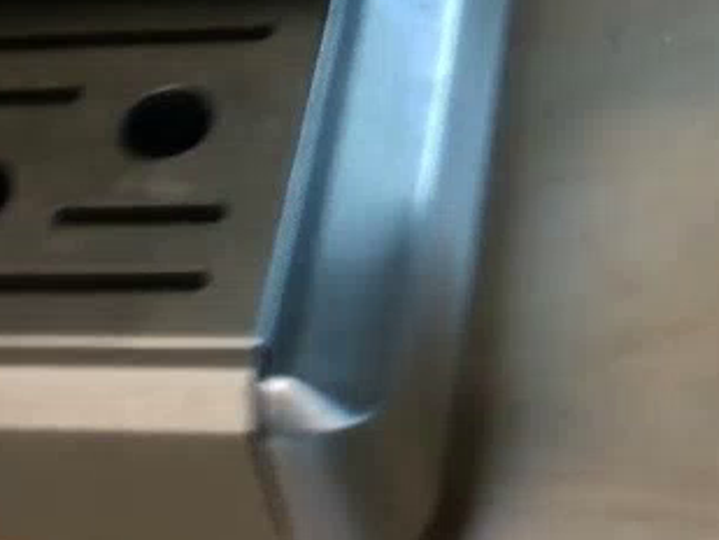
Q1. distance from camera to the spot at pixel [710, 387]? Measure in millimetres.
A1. About 289 mm.

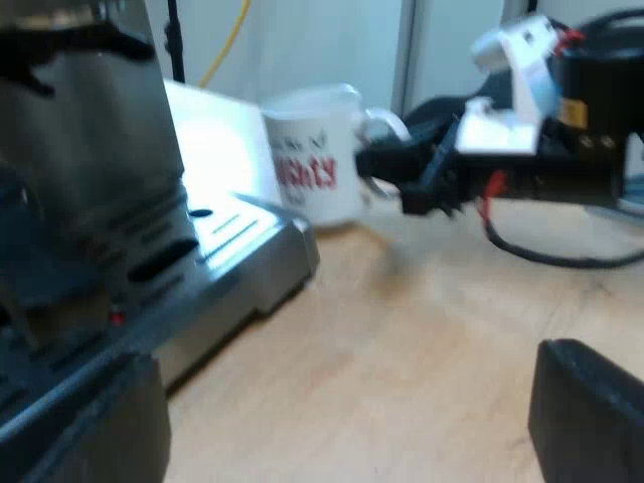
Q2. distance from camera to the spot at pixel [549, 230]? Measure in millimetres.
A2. About 543 mm.

